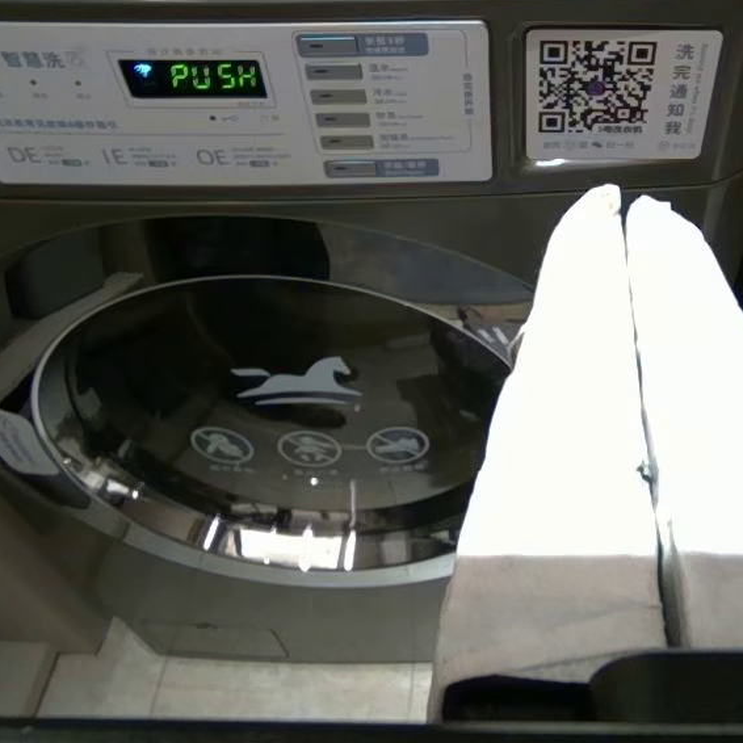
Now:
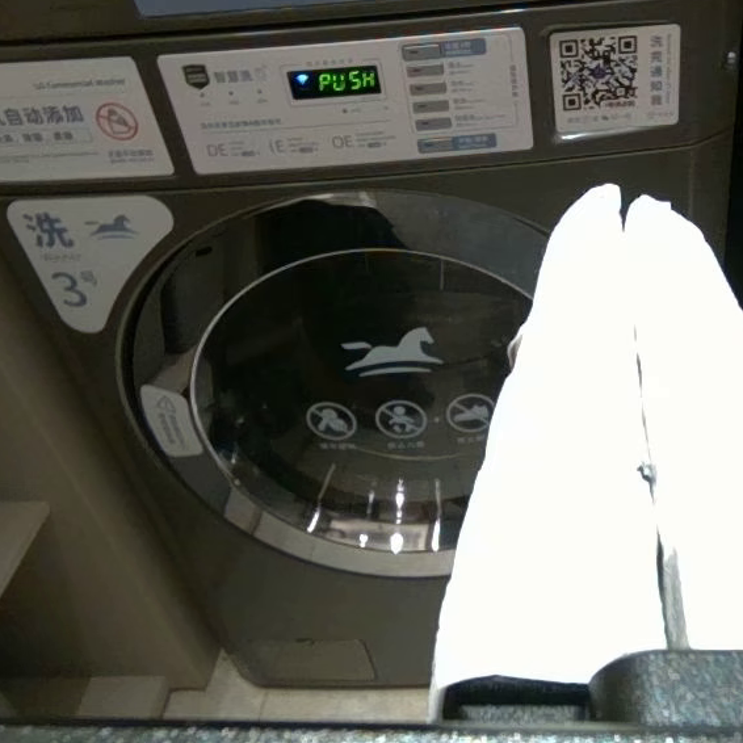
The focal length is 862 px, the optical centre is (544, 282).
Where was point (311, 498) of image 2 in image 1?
[203, 510]
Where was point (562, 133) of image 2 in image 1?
[534, 160]
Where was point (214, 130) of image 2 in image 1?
[15, 129]
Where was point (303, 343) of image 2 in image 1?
[180, 367]
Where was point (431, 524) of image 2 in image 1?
[345, 545]
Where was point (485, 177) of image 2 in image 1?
[421, 208]
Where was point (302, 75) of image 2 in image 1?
[143, 65]
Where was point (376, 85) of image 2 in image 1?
[258, 87]
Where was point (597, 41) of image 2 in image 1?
[598, 45]
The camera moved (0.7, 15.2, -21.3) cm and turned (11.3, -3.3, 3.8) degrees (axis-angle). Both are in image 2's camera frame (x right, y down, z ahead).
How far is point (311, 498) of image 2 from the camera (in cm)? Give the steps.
Match in image 1: (203, 510)
Lens distortion: small
Corrected for the turn = (203, 510) rotated by (-11.3, 3.3, -3.8) degrees = (258, 720)
Disparity in y = 720 - 498 = 222 px
Pixels from centre = 720 - 282 = 438 px
Depth = (focal length * move down - pixels from centre * move ahead) / disparity = (862 * 15.2 - 438 * (-21.3)) / 222 = (13102.4 - (-9329.4)) / 222 = 22431.8 / 222 = 101.0 cm
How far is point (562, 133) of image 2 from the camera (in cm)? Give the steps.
Match in image 1: (534, 160)
Lens distortion: small
Corrected for the turn = (534, 160) rotated by (-11.3, 3.3, -3.8) degrees = (581, 330)
Disparity in y = 330 - 133 = 197 px
Pixels from centre = 330 - 282 = 48 px
Depth = (focal length * move down - pixels from centre * move ahead) / disparity = (862 * 15.2 - 48 * (-21.3)) / 197 = (13102.4 - (-1022.4)) / 197 = 14124.8 / 197 = 71.7 cm
